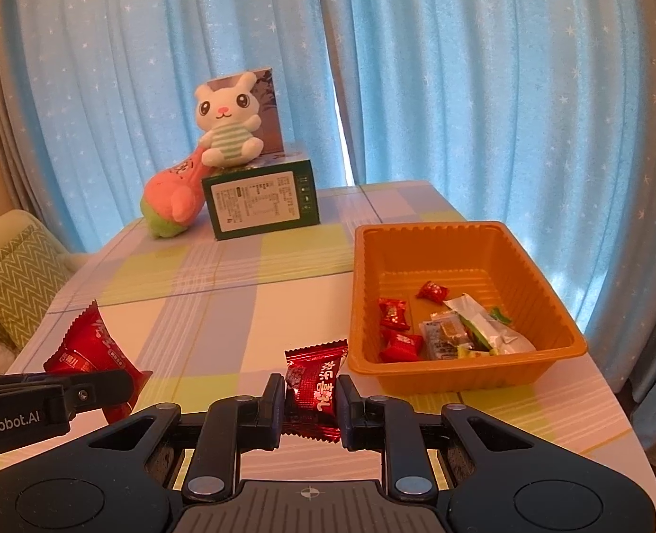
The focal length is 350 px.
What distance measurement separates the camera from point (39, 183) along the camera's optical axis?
3.778ft

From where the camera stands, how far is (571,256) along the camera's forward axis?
2.815 ft

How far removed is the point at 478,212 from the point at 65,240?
165.7 centimetres

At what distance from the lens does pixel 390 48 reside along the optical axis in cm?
77.8

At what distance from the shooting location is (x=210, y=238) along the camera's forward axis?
27.10 inches

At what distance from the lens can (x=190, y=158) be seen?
73.0 cm

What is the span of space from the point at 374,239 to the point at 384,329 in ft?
0.512

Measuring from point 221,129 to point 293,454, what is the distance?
1.834ft

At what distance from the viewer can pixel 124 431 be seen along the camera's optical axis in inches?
2.71

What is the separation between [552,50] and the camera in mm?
644

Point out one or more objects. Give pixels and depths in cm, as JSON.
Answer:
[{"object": "green box", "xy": [263, 203], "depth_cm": 64.4}, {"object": "white bunny plush", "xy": [228, 122], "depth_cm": 60.4}, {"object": "dark red wrapped candy", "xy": [316, 383], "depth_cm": 13.9}, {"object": "pink-green plush", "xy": [171, 198], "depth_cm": 67.3}]

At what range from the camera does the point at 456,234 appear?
0.477 meters

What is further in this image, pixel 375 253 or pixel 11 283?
pixel 11 283

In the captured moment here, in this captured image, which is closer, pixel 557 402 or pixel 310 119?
pixel 557 402

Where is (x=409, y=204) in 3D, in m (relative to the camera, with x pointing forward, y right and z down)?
(0.728, 0.172, -0.131)

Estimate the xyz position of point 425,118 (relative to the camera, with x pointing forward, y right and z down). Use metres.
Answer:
(0.823, 0.247, -0.375)

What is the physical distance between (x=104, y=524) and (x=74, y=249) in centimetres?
173.1

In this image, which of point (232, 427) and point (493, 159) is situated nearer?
point (232, 427)
